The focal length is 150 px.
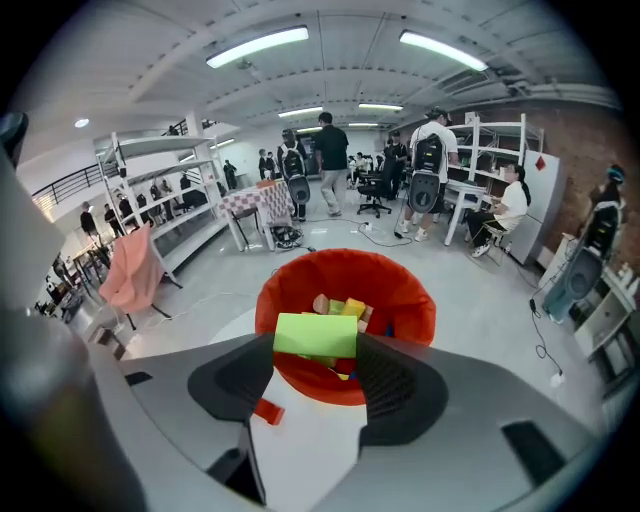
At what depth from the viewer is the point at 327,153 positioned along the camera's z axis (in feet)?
6.604

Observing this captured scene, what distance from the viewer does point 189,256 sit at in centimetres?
204.6

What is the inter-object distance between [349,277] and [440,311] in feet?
4.021

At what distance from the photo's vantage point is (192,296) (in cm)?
130.6

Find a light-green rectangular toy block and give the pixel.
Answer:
[315,335]

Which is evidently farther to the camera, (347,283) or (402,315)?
(347,283)

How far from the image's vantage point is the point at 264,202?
1.488 meters

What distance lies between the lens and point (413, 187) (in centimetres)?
138.6

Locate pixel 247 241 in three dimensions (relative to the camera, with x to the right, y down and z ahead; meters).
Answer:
(-1.032, -0.263, 2.098)

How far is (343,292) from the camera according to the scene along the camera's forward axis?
9.86 inches

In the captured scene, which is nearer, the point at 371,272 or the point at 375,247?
the point at 371,272

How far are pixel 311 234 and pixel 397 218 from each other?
4.962 ft

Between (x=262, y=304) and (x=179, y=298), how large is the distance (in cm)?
188.7

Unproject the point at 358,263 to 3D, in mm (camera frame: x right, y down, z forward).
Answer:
(59, 6, 211)

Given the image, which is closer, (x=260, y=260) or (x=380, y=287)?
(x=380, y=287)

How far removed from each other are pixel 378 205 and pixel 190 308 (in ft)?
10.082

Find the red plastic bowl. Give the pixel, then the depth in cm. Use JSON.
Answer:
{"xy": [405, 301], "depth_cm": 15.1}

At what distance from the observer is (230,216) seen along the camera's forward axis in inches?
65.98

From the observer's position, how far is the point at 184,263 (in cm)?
187.4
